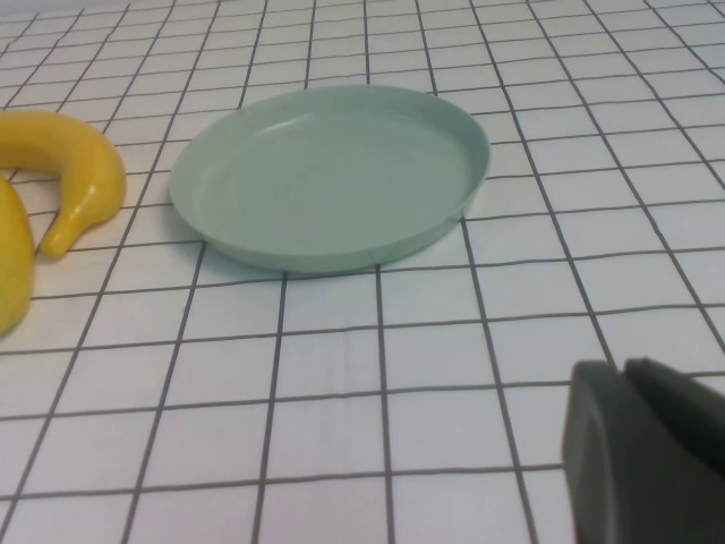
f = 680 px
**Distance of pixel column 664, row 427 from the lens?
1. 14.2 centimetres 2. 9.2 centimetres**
2

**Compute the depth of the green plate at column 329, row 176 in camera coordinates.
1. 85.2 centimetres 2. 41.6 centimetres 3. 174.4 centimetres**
2

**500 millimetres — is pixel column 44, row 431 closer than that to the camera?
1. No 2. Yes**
2

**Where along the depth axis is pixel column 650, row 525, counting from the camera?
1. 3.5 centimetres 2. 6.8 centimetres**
2

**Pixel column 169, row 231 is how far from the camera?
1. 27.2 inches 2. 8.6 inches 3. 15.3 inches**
3

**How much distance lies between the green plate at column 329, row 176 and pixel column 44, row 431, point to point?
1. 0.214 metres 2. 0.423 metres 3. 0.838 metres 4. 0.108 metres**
1

